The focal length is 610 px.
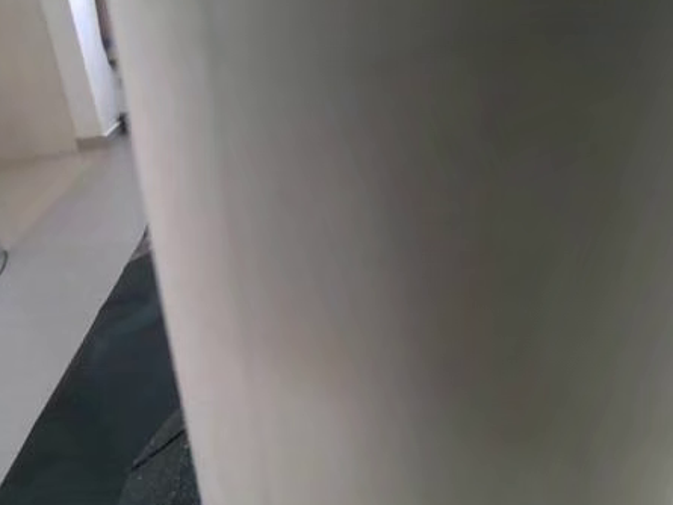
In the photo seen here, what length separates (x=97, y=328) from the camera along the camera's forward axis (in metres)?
0.47

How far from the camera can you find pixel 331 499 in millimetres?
56

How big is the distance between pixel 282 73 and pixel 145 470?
0.05 meters

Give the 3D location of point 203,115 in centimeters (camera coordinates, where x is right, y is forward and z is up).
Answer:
(-1.0, 4.6, 1.0)

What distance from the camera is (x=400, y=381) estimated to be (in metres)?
0.05

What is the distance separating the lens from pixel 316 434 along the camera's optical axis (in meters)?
0.05

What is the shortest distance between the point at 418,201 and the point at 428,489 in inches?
1.03

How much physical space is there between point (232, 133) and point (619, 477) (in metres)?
0.04

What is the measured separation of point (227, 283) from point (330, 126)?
0.63 inches

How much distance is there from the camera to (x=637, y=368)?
4.9 cm

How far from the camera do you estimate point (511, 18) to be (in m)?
0.04

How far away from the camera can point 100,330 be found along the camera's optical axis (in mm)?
470

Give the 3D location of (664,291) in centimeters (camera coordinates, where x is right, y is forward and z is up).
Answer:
(2.5, 4.7, -0.3)

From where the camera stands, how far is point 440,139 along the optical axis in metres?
0.04

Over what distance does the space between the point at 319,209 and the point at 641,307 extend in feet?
0.08

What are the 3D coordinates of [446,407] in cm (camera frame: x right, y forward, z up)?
(0.9, 5.0, -1.3)

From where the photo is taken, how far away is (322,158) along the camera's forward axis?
0.04 metres
